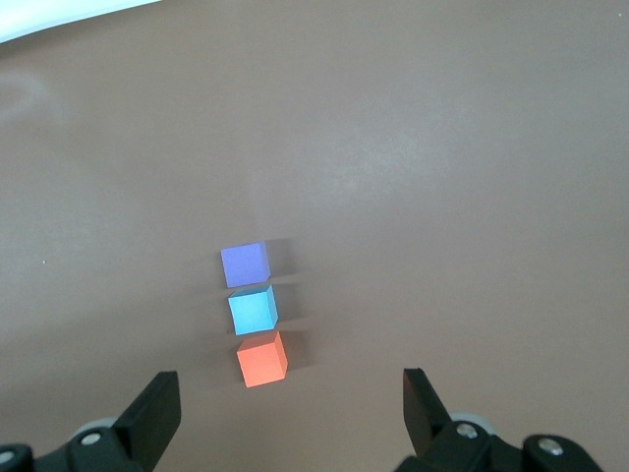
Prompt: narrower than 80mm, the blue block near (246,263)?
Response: Yes.

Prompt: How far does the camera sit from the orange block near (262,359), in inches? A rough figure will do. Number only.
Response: 23

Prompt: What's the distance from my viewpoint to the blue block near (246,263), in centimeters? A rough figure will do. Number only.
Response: 58

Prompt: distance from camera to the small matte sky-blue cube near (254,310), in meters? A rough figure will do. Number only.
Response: 0.59

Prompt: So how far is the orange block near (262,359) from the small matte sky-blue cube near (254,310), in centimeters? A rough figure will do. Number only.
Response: 8

